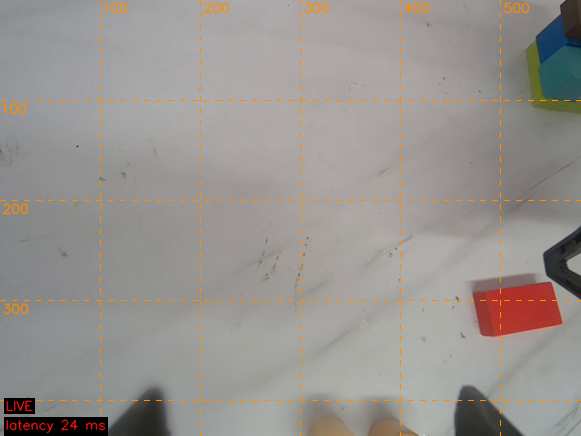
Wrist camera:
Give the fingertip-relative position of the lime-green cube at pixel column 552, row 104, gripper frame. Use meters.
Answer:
right: 0.225 m, up: 0.014 m, forward: 0.271 m
